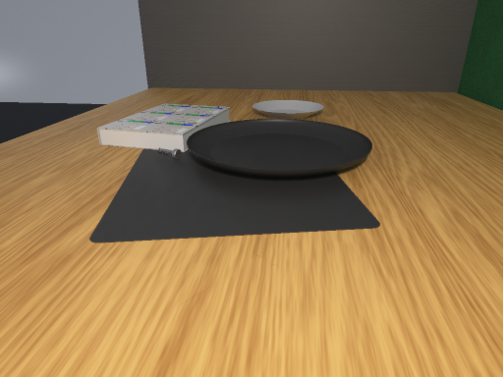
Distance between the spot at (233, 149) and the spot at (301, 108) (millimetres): 344
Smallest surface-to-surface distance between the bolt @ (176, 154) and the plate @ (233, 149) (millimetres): 12
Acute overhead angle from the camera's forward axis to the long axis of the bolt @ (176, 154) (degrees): 58
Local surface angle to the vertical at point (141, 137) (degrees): 0
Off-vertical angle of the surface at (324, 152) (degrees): 90
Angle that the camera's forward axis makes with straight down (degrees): 66
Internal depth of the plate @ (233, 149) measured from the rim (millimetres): 19
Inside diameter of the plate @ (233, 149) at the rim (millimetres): 266
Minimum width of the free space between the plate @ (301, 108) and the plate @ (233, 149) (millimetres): 70
